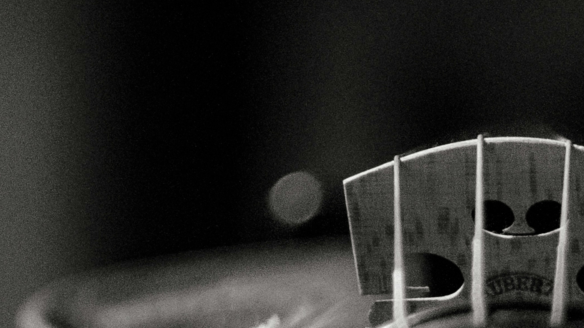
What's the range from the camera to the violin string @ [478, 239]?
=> 20.2 cm
